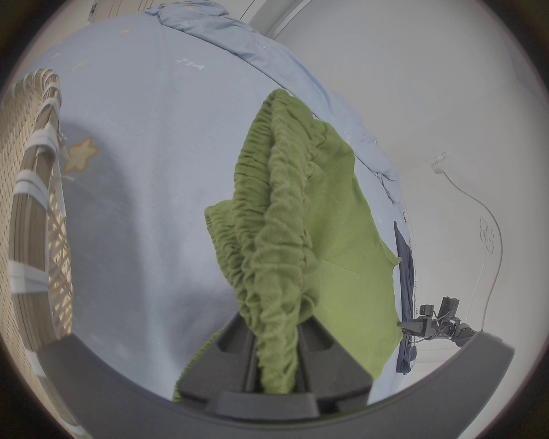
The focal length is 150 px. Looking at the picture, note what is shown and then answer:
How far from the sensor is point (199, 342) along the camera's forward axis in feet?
0.26

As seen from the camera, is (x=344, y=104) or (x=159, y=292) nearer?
(x=159, y=292)

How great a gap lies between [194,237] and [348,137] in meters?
0.55

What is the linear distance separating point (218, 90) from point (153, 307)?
271 millimetres

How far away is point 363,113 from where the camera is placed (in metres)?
1.10

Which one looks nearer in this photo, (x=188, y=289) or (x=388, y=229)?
(x=188, y=289)

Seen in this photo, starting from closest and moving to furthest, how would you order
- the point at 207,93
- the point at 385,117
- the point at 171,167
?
the point at 171,167, the point at 207,93, the point at 385,117

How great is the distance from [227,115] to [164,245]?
0.17 meters

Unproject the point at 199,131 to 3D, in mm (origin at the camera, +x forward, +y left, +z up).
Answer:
(131, 80, 93)

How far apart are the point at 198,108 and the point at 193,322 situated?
21.6 cm

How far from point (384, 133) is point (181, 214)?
6.291 feet

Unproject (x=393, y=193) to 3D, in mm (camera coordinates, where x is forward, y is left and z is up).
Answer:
(685, -665, 145)

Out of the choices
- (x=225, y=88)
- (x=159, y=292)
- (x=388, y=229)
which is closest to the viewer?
(x=159, y=292)

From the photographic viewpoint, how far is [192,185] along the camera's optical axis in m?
0.11

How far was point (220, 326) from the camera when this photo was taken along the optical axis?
93mm

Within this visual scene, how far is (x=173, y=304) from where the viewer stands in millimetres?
79

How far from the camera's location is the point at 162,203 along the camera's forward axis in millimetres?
95

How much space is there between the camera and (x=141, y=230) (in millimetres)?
80

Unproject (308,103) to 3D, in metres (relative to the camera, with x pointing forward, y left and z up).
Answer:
(0.357, -0.099, 0.340)

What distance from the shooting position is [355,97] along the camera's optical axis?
3.293ft

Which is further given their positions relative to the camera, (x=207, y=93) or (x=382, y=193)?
(x=382, y=193)

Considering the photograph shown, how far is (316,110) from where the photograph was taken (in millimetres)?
372

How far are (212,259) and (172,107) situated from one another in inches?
6.63
